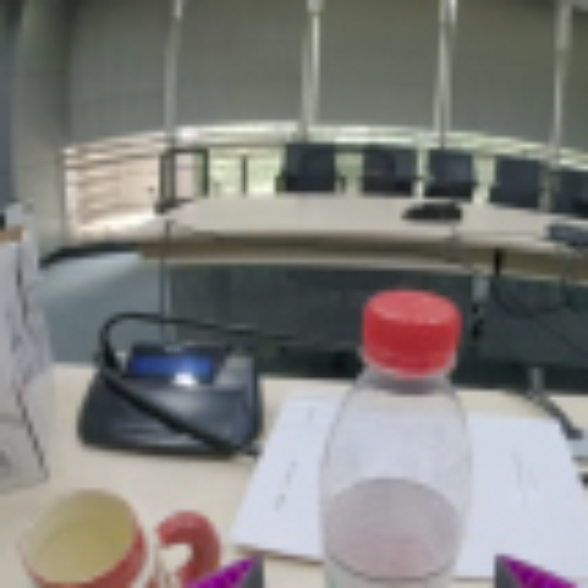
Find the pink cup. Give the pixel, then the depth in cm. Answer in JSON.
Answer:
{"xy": [107, 557], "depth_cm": 21.6}

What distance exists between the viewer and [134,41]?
428.8 centimetres

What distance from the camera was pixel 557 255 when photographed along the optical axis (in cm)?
138.3

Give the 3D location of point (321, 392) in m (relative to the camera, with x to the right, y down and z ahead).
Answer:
(0.030, 0.111, 0.536)

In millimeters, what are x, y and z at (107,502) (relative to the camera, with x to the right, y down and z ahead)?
(-121, 121, 261)

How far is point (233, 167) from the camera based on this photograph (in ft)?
15.507

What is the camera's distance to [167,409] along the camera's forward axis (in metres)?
0.456

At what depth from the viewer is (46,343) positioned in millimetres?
561

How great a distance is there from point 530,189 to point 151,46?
407.7 centimetres

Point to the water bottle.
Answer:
(392, 513)

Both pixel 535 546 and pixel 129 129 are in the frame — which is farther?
pixel 129 129

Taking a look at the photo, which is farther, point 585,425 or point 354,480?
point 585,425

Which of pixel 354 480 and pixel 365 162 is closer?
pixel 354 480

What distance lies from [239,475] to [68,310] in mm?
3267

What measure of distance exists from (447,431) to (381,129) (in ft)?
15.881

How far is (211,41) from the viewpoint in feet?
14.185

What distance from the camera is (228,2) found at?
4.187m

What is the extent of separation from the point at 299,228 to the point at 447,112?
12.258 ft

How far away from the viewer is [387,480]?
15.1 cm
